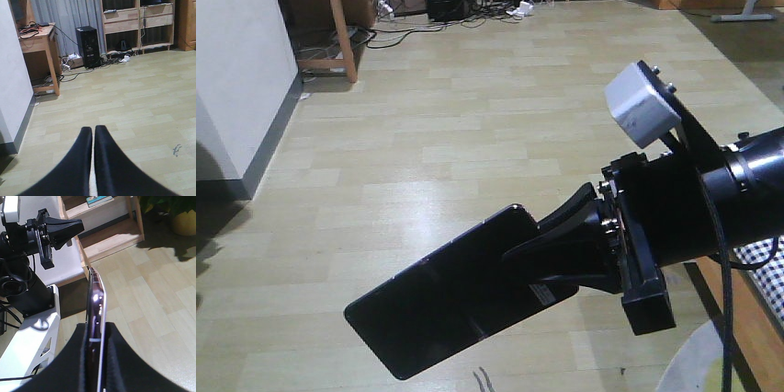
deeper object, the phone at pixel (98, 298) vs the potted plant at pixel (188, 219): the potted plant
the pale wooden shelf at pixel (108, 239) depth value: 1.85 metres
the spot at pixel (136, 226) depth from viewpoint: 1.83 metres
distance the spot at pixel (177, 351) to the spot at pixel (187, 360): 0.06 metres
